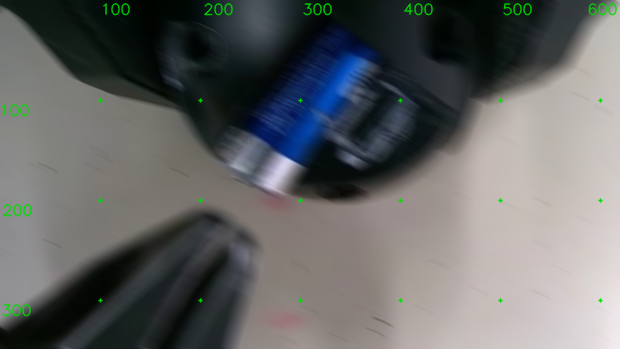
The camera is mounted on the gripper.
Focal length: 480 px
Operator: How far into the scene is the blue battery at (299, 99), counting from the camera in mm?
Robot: 81 mm.
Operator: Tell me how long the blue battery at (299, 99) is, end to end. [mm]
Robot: 31 mm.
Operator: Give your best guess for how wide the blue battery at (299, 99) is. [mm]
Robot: 12 mm.
